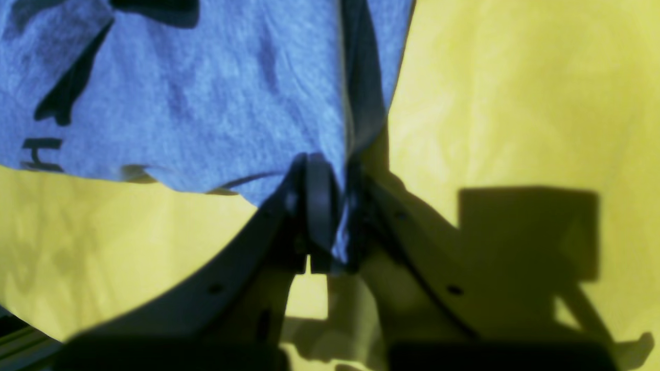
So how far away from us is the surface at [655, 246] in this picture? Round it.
about 10 centimetres

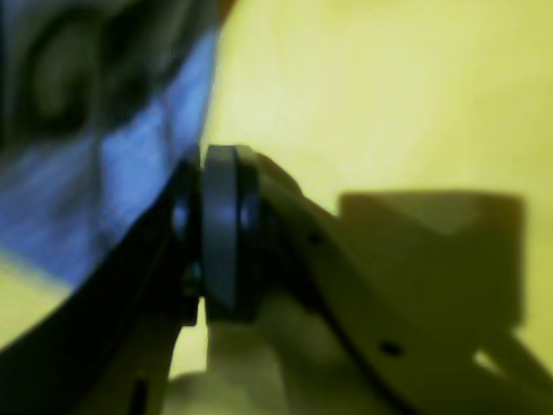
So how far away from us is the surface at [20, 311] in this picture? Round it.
about 15 centimetres

